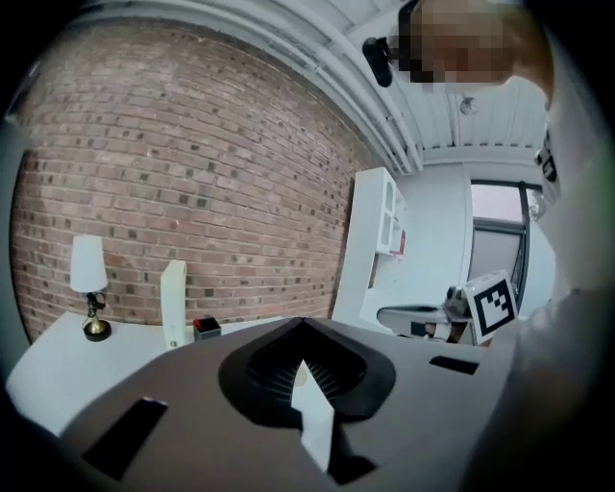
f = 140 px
Query: distance from camera to pixel x=231, y=208 (m)?
Result: 0.640 m
Query: what depth is pixel x=354, y=269 at
I need it in m.
Result: 1.089 m
Query: Now determine: pixel x=367, y=238 or pixel x=207, y=197, which is farther from the camera?
Result: pixel x=367, y=238
Query: Compute the depth of pixel x=259, y=228 in camera coordinates. I need it in m.
Result: 0.750 m
